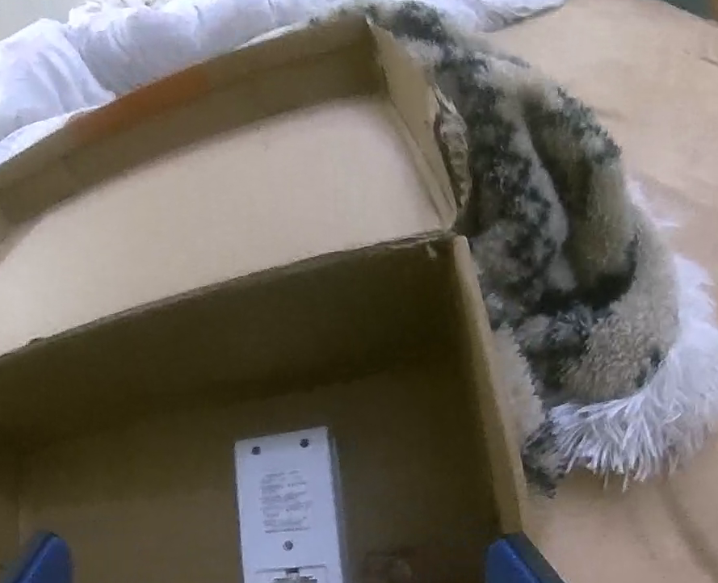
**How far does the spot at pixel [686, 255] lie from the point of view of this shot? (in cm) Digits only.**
30.5

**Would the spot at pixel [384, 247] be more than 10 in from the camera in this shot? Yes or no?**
no

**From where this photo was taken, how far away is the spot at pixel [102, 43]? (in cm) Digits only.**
69.4

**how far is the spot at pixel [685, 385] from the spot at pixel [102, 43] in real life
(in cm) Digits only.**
89.5

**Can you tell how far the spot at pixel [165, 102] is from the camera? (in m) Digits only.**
0.278

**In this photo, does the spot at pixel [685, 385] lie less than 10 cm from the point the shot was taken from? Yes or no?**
no

